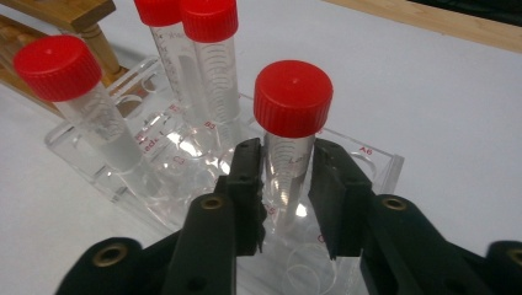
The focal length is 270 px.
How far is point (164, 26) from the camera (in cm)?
10.5
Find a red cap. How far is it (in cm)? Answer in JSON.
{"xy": [294, 89], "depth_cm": 6.3}
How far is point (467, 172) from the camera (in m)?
0.194
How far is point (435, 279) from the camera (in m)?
0.047
